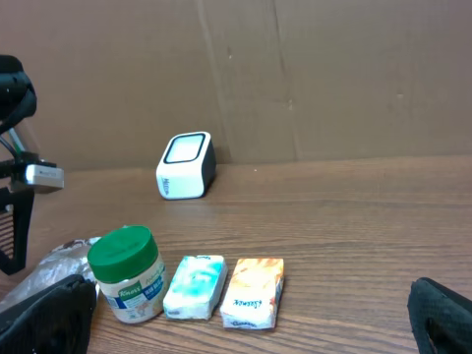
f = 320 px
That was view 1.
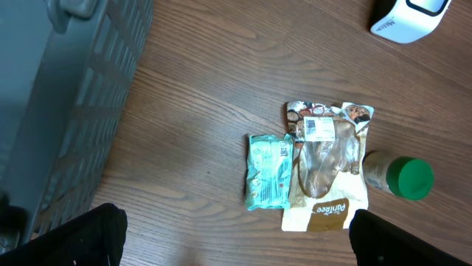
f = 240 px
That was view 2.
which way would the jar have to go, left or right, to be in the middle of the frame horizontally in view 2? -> Left.
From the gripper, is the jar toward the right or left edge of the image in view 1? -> Left.
